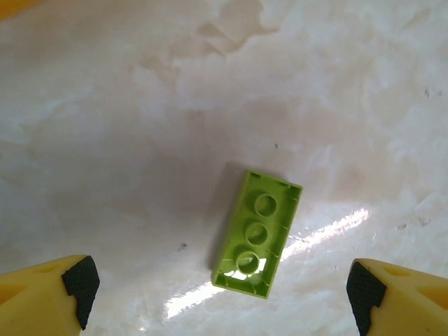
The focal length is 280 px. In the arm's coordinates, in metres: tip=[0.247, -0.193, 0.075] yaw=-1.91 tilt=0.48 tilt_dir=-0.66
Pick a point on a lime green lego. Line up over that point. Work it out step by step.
Lime green lego: at (257, 233)
Going straight down, the gripper lands at: (203, 231)
Gap right in the picture ~ 0.028 m
Gap up in the picture ~ 0.000 m
Picture right, in the arm's axes = (cos(yaw), sin(yaw)) = (cos(-1.91), sin(-1.91)) = (-0.333, -0.943)
Picture up, in the arm's axes = (-sin(yaw), cos(yaw)) = (0.943, -0.333)
Move = gap right * picture right + gap up * picture up = 0.028 * (-0.333, -0.943) + 0.000 * (0.943, -0.333) = (-0.009, -0.026) m
New position = tip + move = (0.247, -0.193) + (-0.009, -0.026) = (0.238, -0.219) m
Length of the move = sqrt((-0.009)**2 + (-0.026)**2) = 0.028 m
Already lined up (within 0.02 m)? 0.028 >= 0.02, so no
